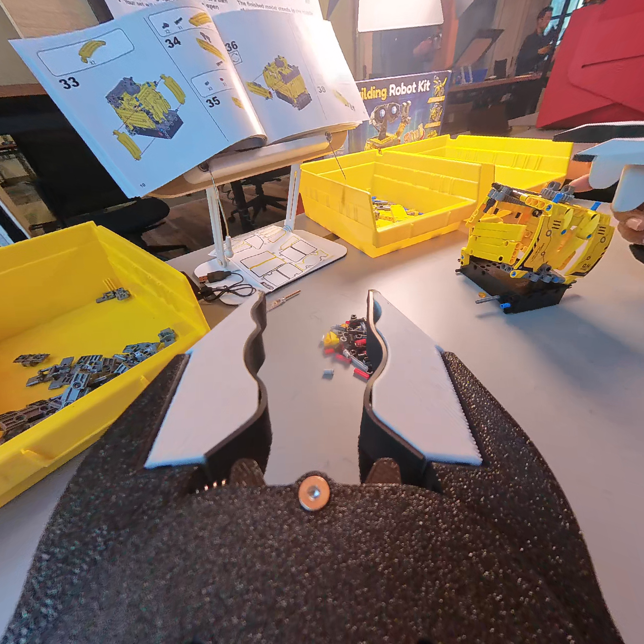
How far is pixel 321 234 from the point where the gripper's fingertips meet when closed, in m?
0.41

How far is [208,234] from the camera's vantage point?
97.91 inches

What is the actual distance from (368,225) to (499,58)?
350.6 centimetres

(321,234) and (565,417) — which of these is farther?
(321,234)

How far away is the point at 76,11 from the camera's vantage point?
0.736 ft

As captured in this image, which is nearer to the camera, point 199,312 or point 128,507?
point 128,507

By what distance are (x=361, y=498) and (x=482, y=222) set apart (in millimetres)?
361

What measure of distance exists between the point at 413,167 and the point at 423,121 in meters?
0.20

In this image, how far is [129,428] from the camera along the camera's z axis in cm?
6.8

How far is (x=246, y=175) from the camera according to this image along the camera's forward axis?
1.066 ft

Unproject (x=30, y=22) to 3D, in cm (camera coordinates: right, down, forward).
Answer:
(-22.8, -23.4, 21.1)

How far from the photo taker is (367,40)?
550 mm

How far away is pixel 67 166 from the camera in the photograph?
157.5cm

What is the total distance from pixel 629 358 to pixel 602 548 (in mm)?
181

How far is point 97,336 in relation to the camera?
13.33 inches

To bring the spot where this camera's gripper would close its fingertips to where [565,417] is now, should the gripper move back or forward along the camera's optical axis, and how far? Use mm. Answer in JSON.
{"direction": "forward", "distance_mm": 57}

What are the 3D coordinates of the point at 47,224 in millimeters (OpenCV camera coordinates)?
(-2812, -997, 2764)

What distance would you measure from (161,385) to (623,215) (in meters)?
0.42

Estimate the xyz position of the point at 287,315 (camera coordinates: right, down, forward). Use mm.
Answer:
(-44, -9, 342)

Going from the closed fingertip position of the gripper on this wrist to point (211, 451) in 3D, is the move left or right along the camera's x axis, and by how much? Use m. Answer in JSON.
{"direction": "left", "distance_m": 0.026}

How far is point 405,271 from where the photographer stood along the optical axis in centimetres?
39.6

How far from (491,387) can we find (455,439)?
0.678ft

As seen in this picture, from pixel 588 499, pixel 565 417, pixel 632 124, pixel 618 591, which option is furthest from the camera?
pixel 632 124

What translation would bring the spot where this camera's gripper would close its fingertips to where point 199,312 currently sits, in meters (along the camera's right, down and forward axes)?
(-0.110, 0.006, 0.089)

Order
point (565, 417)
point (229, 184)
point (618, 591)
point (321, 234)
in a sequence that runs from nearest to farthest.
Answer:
point (618, 591)
point (565, 417)
point (321, 234)
point (229, 184)

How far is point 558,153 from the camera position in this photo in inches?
19.73

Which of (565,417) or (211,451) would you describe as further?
(565,417)
